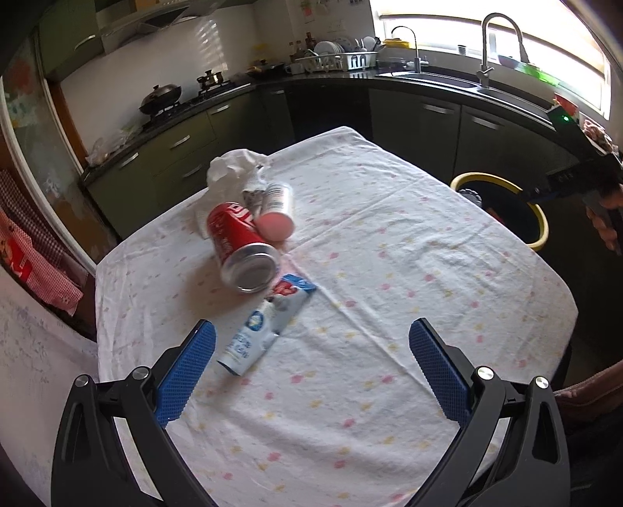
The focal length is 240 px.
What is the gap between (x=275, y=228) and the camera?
11.29 inches

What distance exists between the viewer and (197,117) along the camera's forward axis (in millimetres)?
1150

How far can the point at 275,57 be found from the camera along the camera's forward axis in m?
1.407

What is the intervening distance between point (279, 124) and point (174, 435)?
1616mm

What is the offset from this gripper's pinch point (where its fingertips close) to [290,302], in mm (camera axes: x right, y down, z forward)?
(-18, 8, 96)

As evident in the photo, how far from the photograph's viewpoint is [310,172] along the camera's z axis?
16.14 inches

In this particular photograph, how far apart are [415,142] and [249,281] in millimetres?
876

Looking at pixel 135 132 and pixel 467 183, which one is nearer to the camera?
pixel 467 183

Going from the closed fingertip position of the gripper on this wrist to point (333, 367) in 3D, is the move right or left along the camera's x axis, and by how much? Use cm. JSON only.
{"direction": "right", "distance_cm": 2.1}

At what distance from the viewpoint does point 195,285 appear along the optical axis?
0.922ft

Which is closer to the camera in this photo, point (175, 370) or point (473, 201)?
point (175, 370)

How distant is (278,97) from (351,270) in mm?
1378

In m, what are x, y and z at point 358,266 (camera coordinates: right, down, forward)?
(0.053, 0.010, 0.258)

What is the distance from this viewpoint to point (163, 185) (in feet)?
4.049

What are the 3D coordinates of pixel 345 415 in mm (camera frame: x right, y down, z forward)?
(30, 127, 162)

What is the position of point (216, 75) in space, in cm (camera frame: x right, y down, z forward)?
(-65.0, -126.6, 122.6)

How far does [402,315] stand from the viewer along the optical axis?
0.692 feet

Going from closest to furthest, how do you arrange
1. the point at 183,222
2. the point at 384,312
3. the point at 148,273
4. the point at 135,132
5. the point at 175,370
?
1. the point at 175,370
2. the point at 384,312
3. the point at 148,273
4. the point at 183,222
5. the point at 135,132

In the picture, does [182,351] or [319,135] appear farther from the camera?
[319,135]

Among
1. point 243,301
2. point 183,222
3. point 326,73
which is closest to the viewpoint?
point 243,301

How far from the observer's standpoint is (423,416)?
5.74 inches

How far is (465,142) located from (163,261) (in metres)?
0.911

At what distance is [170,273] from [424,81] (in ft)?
3.232

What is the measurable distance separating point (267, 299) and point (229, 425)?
0.417ft

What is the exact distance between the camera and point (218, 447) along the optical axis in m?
0.151

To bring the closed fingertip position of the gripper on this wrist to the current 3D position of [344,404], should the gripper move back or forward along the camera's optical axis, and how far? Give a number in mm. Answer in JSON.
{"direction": "forward", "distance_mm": 38}

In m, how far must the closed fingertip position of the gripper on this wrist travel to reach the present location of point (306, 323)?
0.099
